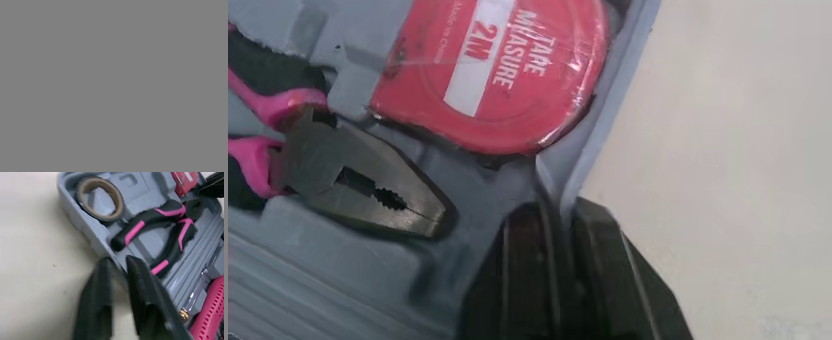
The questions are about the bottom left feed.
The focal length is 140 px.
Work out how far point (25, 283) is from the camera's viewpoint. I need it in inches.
I'd estimate 3.5 inches.
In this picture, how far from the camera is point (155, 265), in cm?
Approximately 11.7 centimeters.
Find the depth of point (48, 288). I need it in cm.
It's 9.4 centimeters away.
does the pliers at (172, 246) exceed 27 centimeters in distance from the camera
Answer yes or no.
No.
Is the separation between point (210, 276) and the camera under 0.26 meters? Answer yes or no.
Yes.
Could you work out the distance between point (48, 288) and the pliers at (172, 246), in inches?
approx 4.6 inches
